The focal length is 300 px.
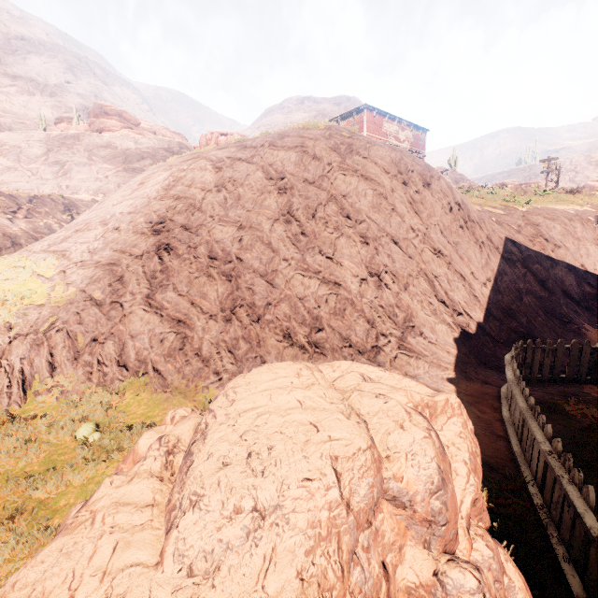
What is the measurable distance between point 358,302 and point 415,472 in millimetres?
6481

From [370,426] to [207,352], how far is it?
562 centimetres

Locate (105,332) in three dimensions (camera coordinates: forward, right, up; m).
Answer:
(7.30, -4.73, -0.81)

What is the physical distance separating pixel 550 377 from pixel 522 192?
13884 millimetres

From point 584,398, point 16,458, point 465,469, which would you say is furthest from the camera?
point 584,398

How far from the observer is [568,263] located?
38.0 feet

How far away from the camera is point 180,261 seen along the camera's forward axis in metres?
8.91

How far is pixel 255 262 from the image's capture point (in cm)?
888

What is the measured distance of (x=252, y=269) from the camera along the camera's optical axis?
8734mm

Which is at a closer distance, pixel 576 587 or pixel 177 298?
pixel 576 587

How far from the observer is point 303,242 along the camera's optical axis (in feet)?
30.4

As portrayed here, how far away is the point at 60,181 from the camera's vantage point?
39969 mm

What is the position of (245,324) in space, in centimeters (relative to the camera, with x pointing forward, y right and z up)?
(766, -138, -66)

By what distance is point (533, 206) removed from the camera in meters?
13.7

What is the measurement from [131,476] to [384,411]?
189cm

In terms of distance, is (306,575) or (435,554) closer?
(306,575)

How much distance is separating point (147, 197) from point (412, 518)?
13219 millimetres

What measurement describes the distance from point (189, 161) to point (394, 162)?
869cm

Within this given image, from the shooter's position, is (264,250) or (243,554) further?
(264,250)

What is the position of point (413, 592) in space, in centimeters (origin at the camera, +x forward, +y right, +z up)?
(167, 64, -164)

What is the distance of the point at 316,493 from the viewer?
167cm

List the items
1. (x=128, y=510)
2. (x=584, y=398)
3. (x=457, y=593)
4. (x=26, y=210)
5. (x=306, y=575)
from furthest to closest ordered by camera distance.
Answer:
1. (x=26, y=210)
2. (x=584, y=398)
3. (x=128, y=510)
4. (x=457, y=593)
5. (x=306, y=575)

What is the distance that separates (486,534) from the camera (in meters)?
2.42
